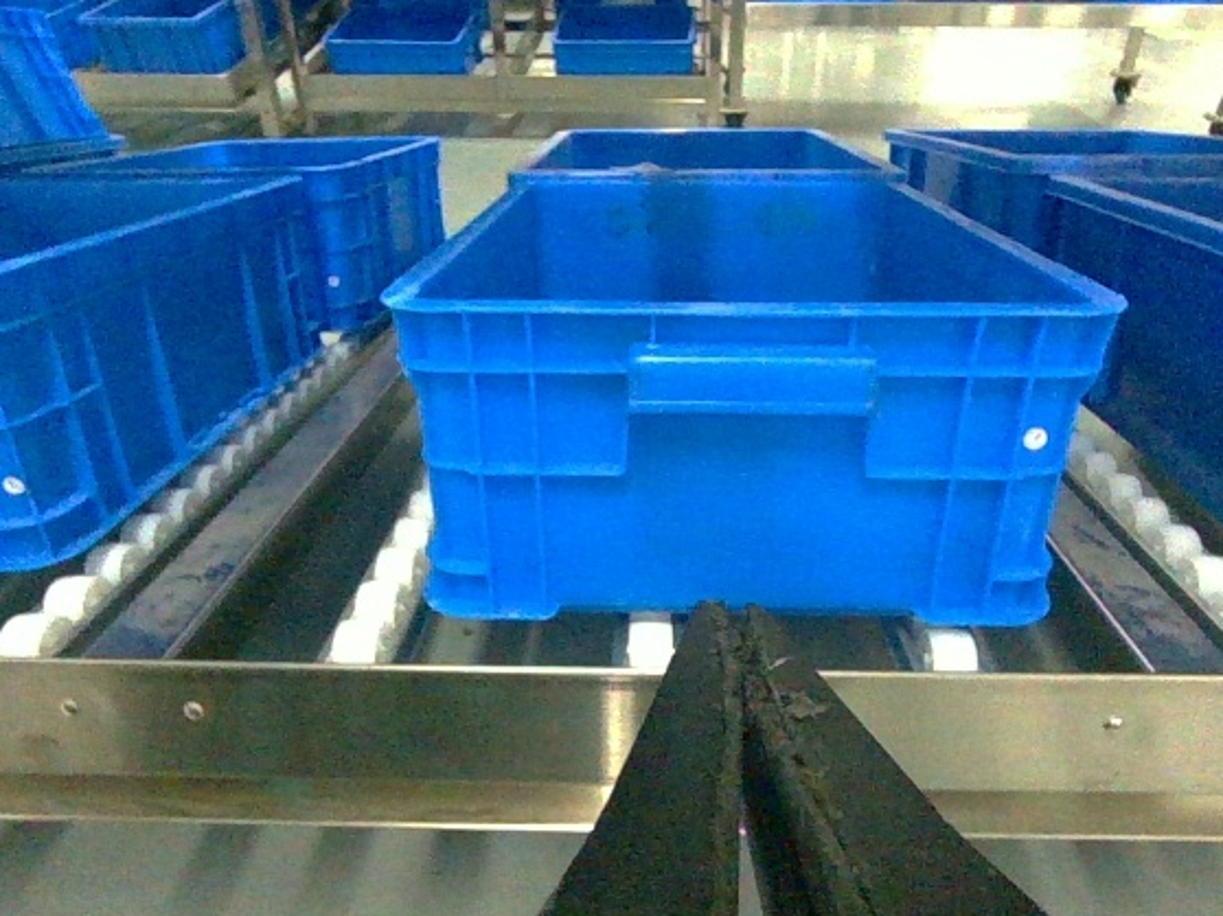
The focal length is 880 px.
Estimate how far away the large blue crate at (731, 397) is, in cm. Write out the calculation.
Actual size: about 29.1 cm
Endpoints: (418, 393), (1078, 402)
Size in pixels = sqrt((1078 - 418)^2 + (402 - 393)^2) = 660 px
Distance = focal length * actual size / size in pixels = 880 * 29.1 / 660 = 38.8 cm
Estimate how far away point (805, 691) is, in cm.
8.3
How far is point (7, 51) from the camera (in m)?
1.058
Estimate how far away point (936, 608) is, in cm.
43.3
